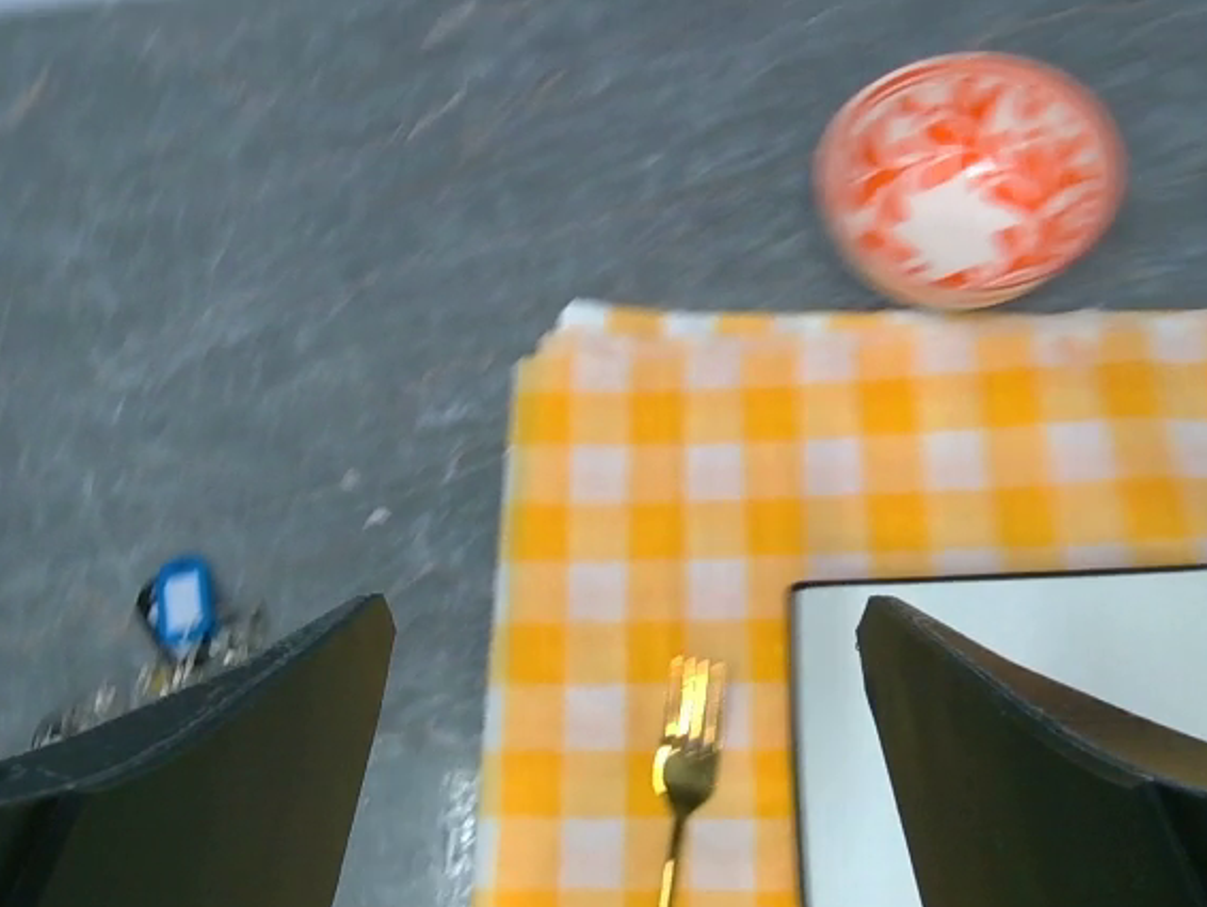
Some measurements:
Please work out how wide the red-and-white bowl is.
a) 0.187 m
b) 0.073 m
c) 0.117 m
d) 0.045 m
c) 0.117 m
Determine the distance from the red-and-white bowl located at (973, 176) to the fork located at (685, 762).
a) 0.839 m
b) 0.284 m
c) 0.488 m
b) 0.284 m
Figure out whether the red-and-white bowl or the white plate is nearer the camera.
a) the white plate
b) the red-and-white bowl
a) the white plate
